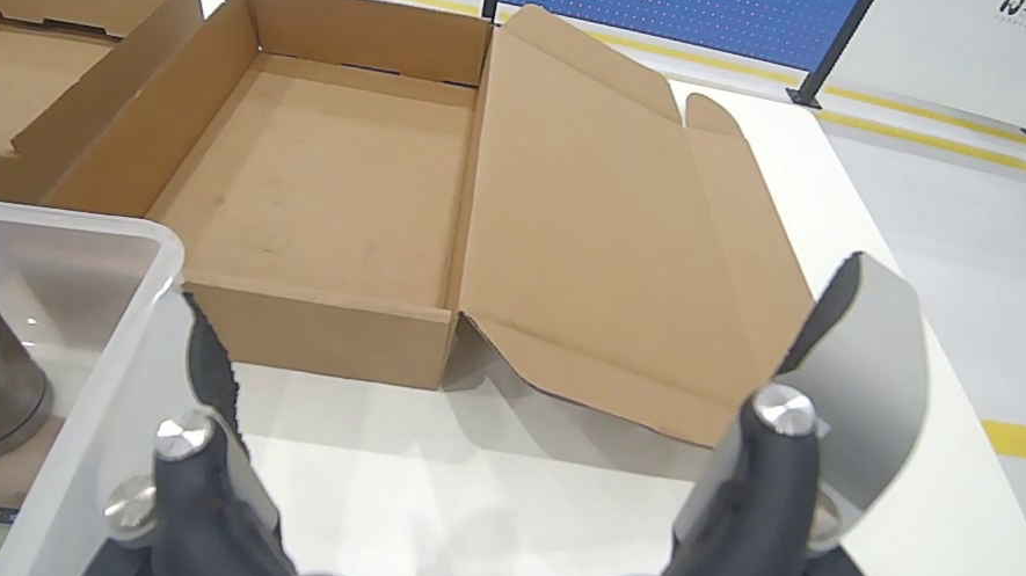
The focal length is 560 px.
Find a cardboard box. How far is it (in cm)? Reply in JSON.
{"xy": [358, 172], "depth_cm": 41.6}
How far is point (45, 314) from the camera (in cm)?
26.9
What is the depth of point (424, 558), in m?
0.252
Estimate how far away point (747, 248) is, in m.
0.426
